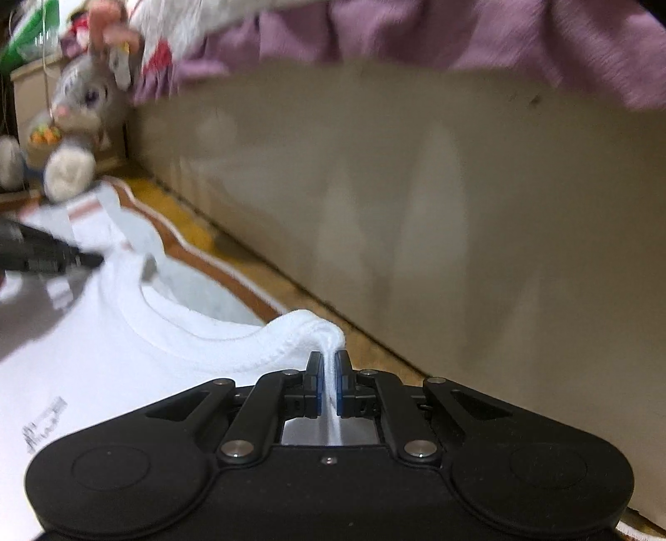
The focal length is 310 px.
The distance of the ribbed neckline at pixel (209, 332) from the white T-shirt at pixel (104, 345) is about 9.6 centimetres.
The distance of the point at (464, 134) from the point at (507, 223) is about 4.6 centimetres.
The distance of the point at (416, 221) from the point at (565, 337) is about 10.3 centimetres.
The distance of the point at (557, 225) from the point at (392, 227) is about 9.5 centimetres.
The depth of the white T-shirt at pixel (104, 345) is 19.4 centimetres.
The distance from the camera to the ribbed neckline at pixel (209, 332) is 20.0 centimetres.
